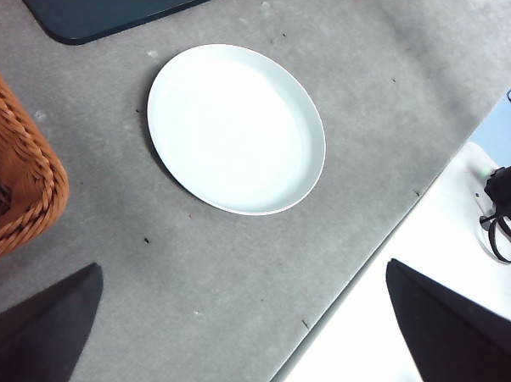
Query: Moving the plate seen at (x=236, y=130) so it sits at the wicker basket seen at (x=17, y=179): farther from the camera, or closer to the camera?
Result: closer
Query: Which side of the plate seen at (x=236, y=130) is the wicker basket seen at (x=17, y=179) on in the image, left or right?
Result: left
